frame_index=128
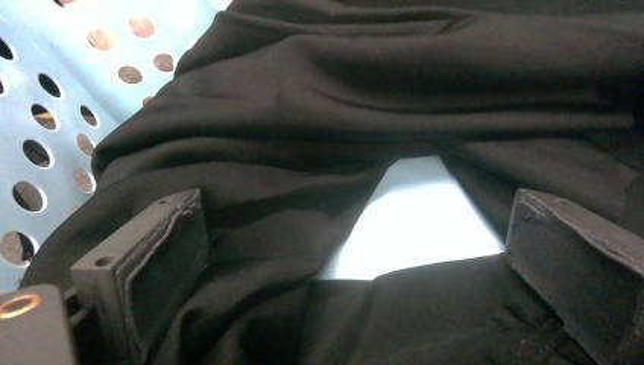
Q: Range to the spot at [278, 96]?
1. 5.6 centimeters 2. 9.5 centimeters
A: 2. 9.5 centimeters
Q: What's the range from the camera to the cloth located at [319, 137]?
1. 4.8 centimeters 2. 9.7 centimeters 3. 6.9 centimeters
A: 2. 9.7 centimeters
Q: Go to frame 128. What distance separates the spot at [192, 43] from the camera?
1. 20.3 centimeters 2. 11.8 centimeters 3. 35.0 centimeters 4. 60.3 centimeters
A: 2. 11.8 centimeters
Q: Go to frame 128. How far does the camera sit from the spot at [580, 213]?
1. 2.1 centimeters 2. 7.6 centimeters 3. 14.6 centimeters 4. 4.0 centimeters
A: 2. 7.6 centimeters
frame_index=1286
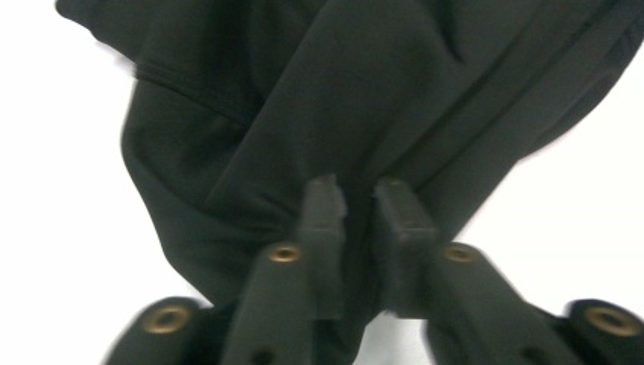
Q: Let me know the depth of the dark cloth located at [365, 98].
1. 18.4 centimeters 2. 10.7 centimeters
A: 2. 10.7 centimeters
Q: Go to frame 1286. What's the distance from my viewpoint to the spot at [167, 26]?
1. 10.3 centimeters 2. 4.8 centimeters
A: 1. 10.3 centimeters
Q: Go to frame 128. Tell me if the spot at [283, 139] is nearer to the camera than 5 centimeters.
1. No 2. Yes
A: 1. No
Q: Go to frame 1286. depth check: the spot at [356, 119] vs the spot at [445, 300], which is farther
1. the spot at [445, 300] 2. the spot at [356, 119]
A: 2. the spot at [356, 119]
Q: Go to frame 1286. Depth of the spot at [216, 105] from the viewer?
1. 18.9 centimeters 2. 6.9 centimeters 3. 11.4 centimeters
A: 3. 11.4 centimeters
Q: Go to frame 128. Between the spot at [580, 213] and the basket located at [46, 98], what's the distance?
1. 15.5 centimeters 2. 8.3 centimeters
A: 1. 15.5 centimeters
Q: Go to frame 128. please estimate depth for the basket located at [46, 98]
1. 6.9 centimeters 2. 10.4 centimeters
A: 2. 10.4 centimeters
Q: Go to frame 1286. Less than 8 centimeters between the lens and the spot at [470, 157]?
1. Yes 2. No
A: 2. No
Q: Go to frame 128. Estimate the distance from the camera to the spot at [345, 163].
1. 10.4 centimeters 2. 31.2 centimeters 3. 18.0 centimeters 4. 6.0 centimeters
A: 1. 10.4 centimeters
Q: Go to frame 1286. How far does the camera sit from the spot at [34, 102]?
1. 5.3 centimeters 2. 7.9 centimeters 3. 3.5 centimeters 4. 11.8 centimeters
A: 4. 11.8 centimeters
